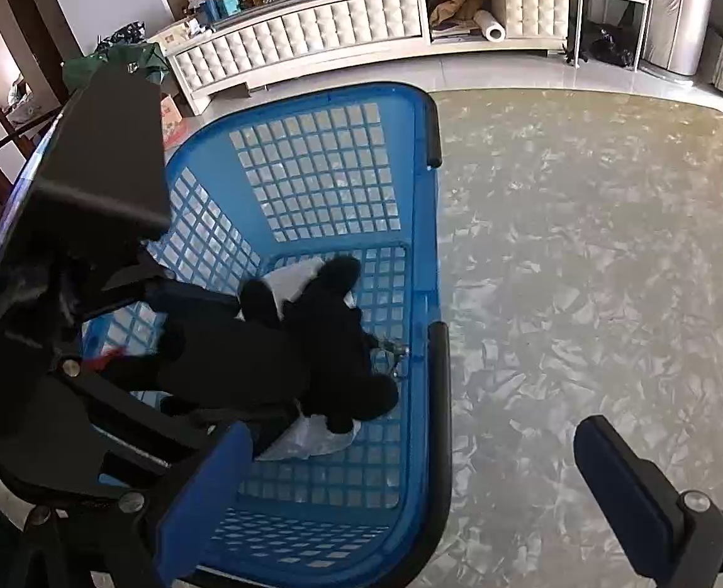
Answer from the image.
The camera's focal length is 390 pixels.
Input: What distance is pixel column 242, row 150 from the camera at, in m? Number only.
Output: 0.278
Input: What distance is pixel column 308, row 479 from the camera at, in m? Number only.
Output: 0.255
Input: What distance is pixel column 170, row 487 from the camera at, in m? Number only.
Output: 0.073
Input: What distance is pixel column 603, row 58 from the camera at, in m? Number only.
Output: 1.214
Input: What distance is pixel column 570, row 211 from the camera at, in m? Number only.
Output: 0.350
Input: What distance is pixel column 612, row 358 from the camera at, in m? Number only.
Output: 0.265
